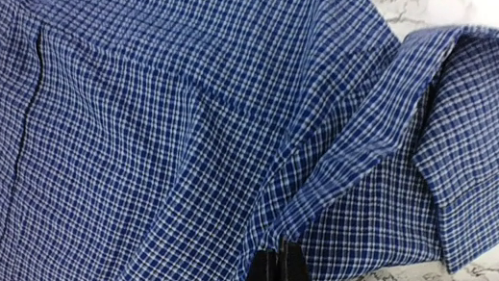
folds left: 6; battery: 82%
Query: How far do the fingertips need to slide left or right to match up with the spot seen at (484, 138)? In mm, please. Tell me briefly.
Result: Roughly 133 mm right for the spot seen at (484, 138).
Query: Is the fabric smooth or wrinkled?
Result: The fabric is wrinkled, with several creases and folds.
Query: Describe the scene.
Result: A blue and white checked cloth, which looks like a garment, is spread over a pale marbled surface and fills most of the view. Part of it is folded over on the right. The dark tips of a gripper reach in from the bottom edge.
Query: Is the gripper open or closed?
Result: Closed, or nearly so
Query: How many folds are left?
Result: There are 6 folds left.
